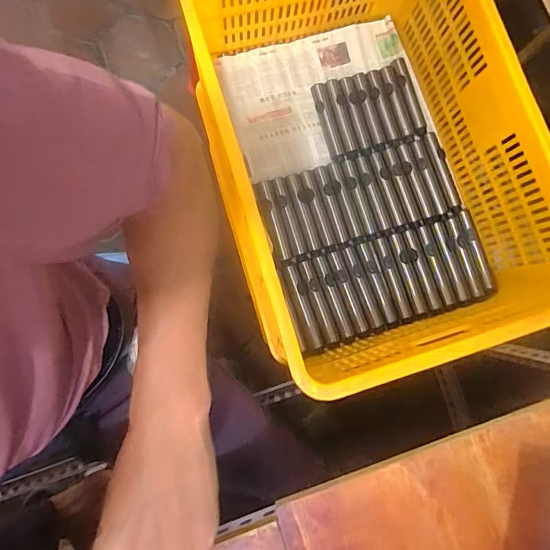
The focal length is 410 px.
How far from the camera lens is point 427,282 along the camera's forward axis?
2.305 feet

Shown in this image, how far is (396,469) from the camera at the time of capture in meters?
0.433

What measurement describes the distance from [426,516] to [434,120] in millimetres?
606

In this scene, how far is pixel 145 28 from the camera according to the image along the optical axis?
1129mm

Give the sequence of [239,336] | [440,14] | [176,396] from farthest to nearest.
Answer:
[239,336]
[440,14]
[176,396]

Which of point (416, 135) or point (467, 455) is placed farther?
point (416, 135)

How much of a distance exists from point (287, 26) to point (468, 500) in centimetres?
74.7

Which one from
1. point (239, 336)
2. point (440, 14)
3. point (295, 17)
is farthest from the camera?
point (239, 336)

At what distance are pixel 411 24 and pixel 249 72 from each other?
31.3 centimetres

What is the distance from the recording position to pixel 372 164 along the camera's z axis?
713 millimetres

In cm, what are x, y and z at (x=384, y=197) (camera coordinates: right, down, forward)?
(19.3, -13.8, 71.1)

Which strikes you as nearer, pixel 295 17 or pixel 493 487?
pixel 493 487

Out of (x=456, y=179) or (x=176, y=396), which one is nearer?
(x=176, y=396)

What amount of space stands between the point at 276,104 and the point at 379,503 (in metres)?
0.621

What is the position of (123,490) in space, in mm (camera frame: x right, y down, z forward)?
(-105, 147, 302)

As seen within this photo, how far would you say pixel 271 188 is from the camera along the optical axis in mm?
697

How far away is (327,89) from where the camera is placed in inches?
28.34

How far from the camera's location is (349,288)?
0.693 m

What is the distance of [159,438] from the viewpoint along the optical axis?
0.311 m

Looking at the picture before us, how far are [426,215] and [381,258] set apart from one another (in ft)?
0.373

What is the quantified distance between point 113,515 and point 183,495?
0.154ft

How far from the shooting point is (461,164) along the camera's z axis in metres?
0.693

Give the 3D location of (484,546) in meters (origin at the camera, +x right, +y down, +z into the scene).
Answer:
(0.201, 0.258, 0.427)
